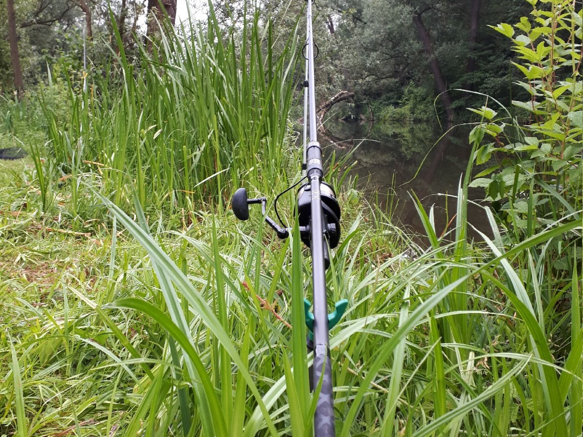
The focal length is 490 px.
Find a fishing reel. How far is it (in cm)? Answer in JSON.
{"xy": [301, 213], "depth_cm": 62.7}
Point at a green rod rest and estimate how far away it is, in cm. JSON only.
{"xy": [331, 315], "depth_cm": 43.9}
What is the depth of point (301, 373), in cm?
39.7
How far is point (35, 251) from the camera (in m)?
0.90
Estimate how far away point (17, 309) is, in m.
0.68
